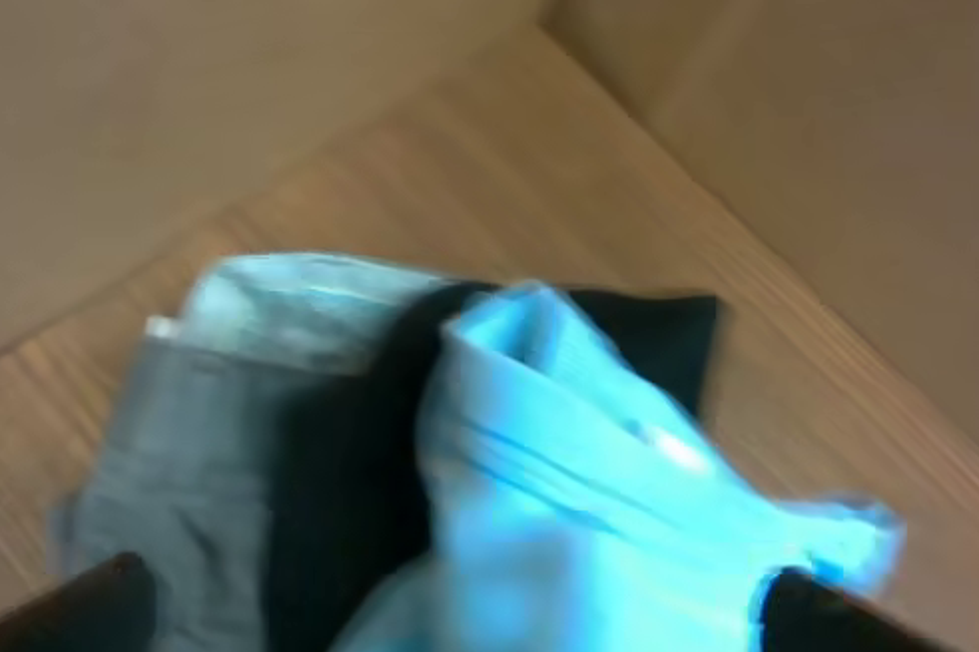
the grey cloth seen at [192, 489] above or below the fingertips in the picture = above
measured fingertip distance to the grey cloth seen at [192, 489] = 6 in
